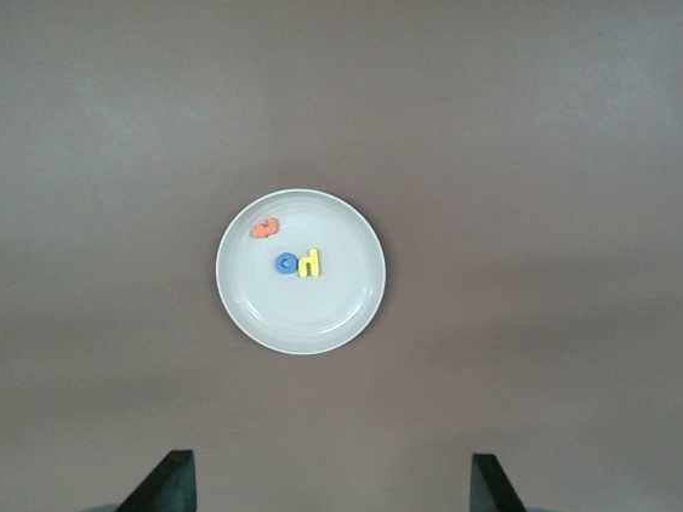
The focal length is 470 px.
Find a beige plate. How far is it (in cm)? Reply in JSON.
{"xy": [342, 323], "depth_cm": 58.5}
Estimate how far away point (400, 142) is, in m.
0.540
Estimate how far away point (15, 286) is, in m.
0.571
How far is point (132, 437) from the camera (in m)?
0.626
